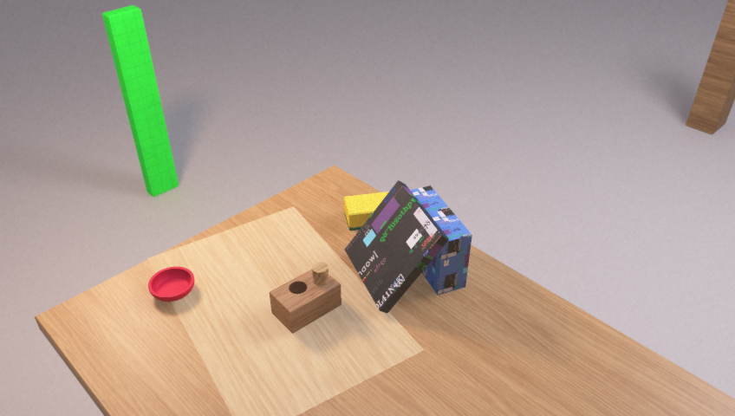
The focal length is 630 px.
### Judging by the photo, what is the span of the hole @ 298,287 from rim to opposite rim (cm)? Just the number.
2.7

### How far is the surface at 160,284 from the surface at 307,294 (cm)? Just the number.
24.8

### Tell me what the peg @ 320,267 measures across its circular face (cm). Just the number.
2.4

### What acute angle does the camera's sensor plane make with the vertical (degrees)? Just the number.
37

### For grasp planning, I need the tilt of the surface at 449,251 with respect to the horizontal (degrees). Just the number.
90

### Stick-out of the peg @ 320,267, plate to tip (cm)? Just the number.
2.6

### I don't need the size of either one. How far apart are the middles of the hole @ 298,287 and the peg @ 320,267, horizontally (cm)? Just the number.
3.6

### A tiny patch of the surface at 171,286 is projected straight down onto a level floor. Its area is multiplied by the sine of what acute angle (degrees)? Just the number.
90

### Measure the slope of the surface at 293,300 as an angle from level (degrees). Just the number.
0

